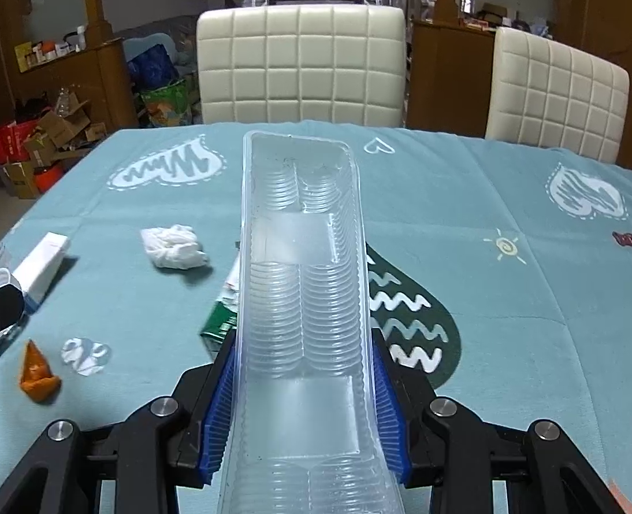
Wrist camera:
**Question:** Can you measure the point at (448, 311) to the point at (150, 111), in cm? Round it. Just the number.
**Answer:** 264

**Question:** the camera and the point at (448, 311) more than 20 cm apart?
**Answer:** Yes

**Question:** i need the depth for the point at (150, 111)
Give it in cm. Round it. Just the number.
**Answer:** 227

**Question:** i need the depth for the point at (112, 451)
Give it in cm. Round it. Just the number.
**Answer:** 6

